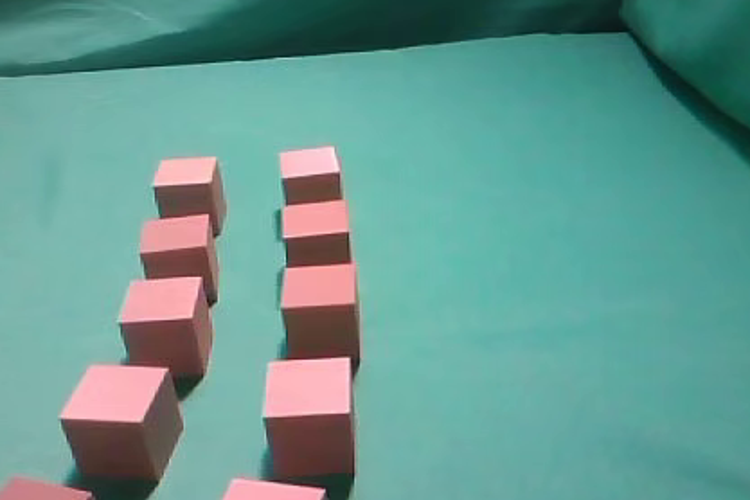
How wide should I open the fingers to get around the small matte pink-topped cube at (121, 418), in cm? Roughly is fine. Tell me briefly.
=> roughly 4 centimeters
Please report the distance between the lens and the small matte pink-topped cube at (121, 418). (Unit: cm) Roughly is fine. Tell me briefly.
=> That's 30 centimeters.
